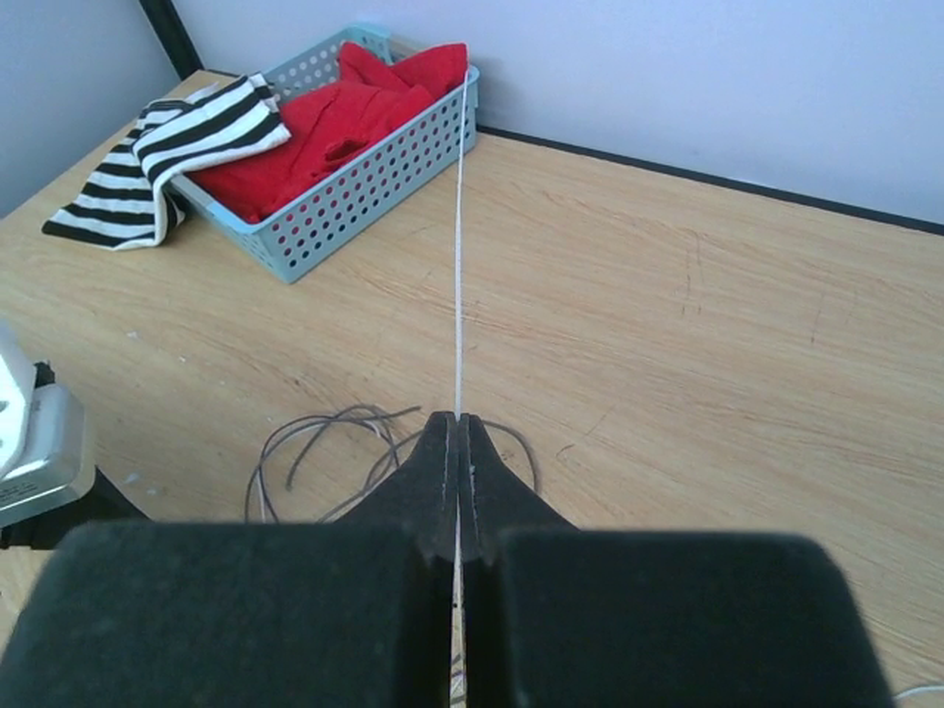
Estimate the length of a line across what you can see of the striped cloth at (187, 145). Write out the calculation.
Actual size ≈ 27.3 cm
Edge pixels: (73, 239), (266, 82)
Apparent size = √((266 - 73)² + (239 - 82)²) = 249 px
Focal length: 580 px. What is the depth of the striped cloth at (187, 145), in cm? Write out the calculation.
Depth = focal length · actual size / apparent size = 580 · 27.3 / 249 = 63.6 cm
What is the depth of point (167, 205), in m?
0.574
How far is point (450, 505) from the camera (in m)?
0.087
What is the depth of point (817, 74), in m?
0.497
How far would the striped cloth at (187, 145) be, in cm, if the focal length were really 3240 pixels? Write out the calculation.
Depth = focal length · actual size / apparent size = 3240 · 27.3 / 249 = 355.2 cm
